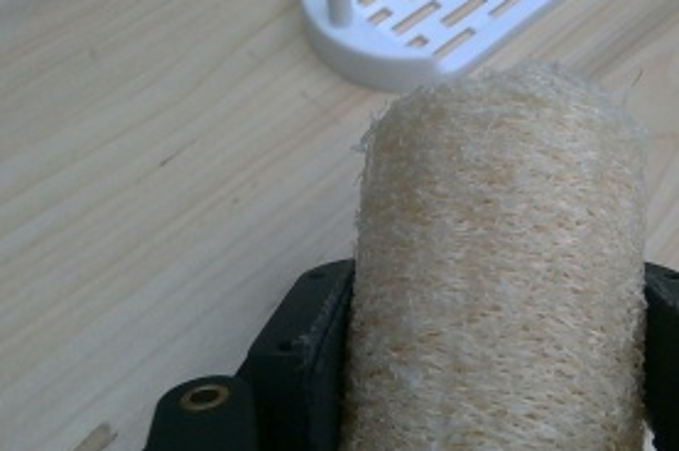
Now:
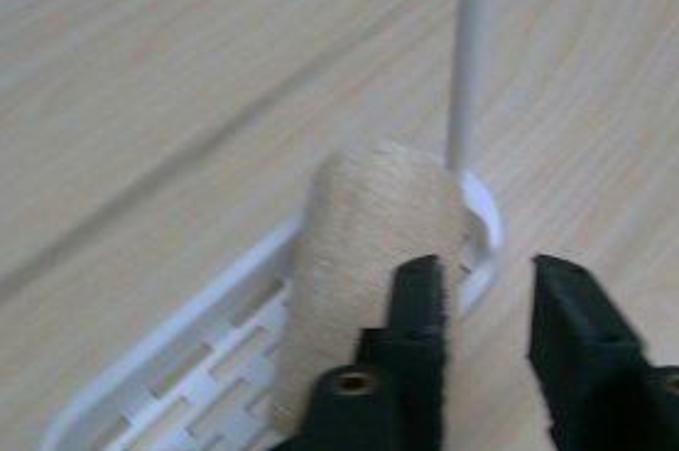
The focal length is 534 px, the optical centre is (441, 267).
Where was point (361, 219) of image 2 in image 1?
moved
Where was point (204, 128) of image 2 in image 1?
out of view
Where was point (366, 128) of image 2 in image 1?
out of view
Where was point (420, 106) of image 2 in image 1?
out of view
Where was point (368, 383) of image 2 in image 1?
on the gripper
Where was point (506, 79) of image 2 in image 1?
out of view
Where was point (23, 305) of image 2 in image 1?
out of view
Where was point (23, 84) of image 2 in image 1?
out of view
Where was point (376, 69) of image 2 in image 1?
out of view
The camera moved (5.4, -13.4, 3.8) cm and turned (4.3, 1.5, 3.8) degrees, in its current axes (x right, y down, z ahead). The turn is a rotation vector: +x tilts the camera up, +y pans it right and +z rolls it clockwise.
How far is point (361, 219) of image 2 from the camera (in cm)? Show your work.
Match in image 1: it moved, so can't triangulate
Depth by eye ≈ 14.7 cm
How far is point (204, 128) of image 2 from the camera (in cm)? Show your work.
Match in image 1: out of view, so can't triangulate
Depth by eye ≈ 21.9 cm
